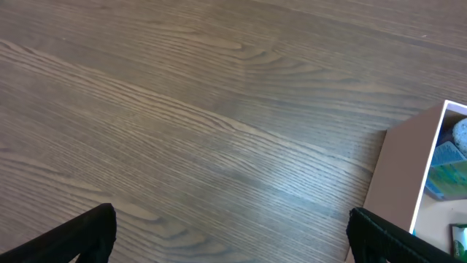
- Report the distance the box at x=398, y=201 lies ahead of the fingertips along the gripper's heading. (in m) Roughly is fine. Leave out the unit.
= 0.11
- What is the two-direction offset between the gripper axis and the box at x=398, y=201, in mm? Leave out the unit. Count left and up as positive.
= -161, -90
